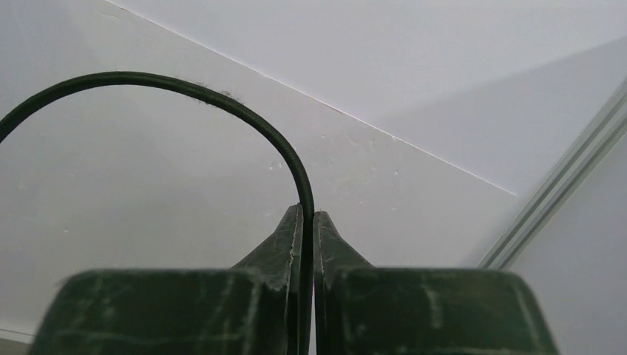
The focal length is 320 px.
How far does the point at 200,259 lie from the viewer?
0.544 meters

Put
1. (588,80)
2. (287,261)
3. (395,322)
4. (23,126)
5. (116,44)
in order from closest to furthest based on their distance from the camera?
1. (395,322)
2. (287,261)
3. (116,44)
4. (23,126)
5. (588,80)

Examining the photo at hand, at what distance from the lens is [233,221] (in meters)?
0.521

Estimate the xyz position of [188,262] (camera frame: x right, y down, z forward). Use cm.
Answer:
(-21.6, 14.3, 54.3)

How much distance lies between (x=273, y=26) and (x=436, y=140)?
0.289 meters

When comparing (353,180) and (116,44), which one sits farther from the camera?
(353,180)

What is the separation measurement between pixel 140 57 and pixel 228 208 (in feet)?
0.802

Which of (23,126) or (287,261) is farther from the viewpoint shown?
(23,126)

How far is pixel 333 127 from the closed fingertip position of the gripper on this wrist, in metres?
0.334

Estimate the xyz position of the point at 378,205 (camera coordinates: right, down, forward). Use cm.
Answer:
(10.5, 4.6, 53.6)

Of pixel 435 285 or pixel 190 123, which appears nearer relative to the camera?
pixel 435 285

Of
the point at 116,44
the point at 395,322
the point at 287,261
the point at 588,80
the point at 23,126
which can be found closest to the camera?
the point at 395,322

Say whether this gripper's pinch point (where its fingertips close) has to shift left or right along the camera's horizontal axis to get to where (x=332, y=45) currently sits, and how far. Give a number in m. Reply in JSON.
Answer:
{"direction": "right", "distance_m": 0.025}

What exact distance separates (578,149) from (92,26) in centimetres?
70.7

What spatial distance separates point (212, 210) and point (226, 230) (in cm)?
4.2

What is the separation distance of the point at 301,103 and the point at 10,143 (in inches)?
15.90

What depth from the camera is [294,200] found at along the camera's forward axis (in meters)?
0.518

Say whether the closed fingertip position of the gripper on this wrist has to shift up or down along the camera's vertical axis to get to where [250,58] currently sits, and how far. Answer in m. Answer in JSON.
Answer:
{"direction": "up", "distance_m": 0.175}

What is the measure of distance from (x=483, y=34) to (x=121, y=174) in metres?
0.546

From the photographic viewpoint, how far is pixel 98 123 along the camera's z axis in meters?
0.438

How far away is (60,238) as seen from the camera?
501 millimetres

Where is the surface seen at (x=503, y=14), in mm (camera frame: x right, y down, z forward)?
(246, -214, 413)

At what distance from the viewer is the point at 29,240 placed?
1.630 feet

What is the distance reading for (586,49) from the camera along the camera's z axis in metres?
0.444

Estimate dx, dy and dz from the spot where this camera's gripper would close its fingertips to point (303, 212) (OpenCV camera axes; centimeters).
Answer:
(-0.2, -0.3, -1.5)

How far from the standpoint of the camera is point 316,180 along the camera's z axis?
0.505m

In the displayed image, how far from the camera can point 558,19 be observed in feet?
1.386
